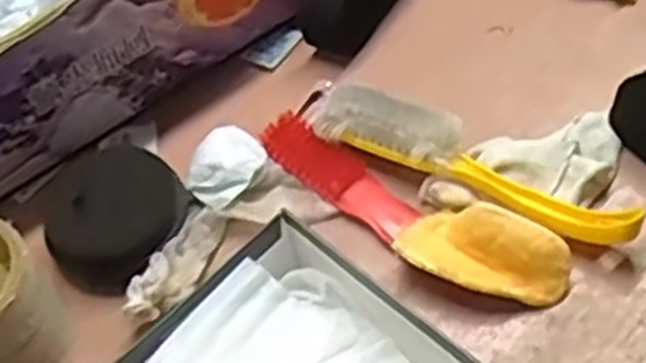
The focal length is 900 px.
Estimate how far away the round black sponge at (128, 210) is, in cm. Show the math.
Edge pixels: (160, 157), (60, 270)
Physical size ≈ 10.3 cm
Size in pixels = √((160 - 60)² + (270 - 157)²) = 151 px
Depth = focal length · physical size / size in pixels = 900 · 10.3 / 151 = 61.4 cm
